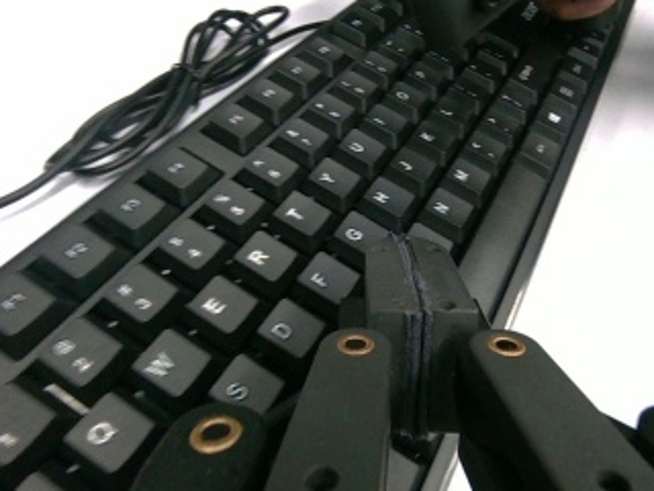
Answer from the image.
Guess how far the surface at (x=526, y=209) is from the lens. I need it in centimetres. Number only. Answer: 15.7
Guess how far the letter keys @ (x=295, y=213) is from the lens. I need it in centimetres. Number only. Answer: 14.1
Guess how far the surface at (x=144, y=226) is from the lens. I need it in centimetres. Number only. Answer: 13.3
